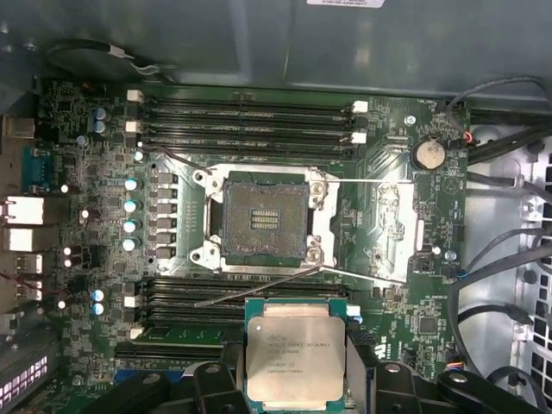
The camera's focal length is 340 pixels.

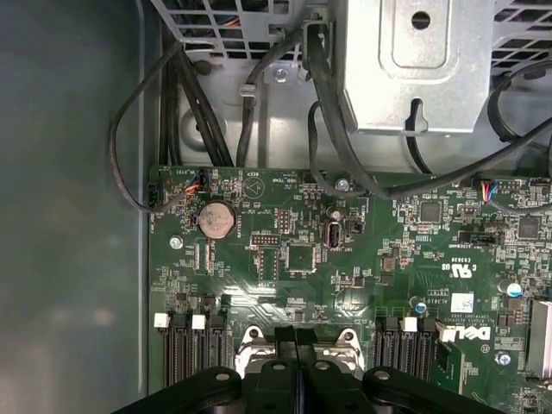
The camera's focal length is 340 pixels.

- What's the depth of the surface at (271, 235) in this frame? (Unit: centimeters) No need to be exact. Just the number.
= 20
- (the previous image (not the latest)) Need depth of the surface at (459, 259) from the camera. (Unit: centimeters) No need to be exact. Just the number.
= 25
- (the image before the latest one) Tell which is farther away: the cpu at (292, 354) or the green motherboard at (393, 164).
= green motherboard
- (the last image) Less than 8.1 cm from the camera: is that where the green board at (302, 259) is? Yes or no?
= No.
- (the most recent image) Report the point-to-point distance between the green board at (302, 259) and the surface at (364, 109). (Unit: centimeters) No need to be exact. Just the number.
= 11
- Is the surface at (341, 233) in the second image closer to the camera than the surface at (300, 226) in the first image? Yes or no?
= Yes.
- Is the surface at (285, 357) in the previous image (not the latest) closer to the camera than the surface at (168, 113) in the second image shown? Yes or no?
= Yes.
